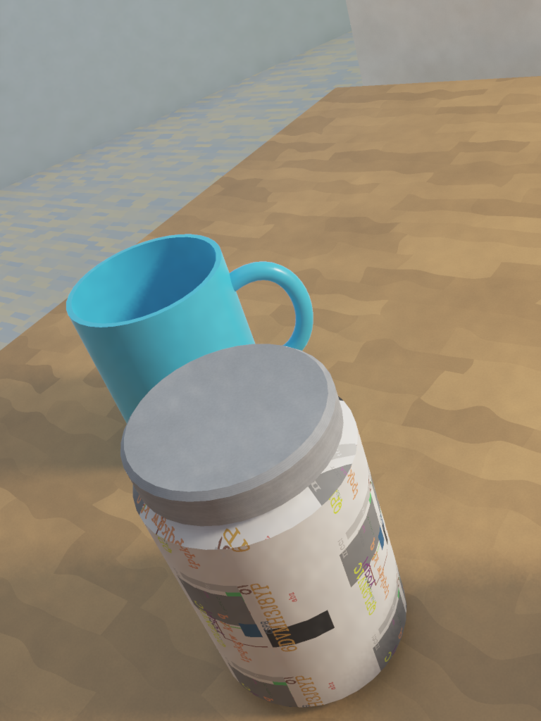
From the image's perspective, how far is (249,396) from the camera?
23.7 cm

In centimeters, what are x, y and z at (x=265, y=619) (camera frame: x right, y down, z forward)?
(-0.2, 8.4, 23.7)

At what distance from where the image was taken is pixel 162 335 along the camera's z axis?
0.351m

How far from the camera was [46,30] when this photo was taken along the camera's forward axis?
3.256 m

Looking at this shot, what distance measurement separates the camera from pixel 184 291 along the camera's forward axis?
429mm

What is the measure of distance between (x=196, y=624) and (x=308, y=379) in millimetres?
145

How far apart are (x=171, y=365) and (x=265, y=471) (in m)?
0.163

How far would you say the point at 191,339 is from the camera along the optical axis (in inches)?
14.10

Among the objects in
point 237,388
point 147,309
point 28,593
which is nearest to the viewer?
point 237,388

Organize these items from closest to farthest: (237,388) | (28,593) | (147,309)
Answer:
1. (237,388)
2. (28,593)
3. (147,309)

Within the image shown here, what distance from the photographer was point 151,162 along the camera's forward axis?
3.157 meters

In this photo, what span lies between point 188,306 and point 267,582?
160mm

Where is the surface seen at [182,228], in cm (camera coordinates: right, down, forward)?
(-7.9, -11.7, 65.2)

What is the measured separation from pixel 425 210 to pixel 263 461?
388 mm

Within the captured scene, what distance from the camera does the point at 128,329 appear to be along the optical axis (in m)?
0.347

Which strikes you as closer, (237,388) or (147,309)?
(237,388)

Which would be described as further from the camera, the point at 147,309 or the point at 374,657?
the point at 147,309

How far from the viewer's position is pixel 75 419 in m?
0.467

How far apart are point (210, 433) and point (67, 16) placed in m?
3.532

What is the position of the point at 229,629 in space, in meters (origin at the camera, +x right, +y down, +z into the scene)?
(-0.014, 0.091, 0.247)

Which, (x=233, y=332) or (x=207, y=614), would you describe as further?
(x=233, y=332)

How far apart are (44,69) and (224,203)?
3.061 metres

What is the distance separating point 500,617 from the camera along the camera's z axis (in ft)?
0.928
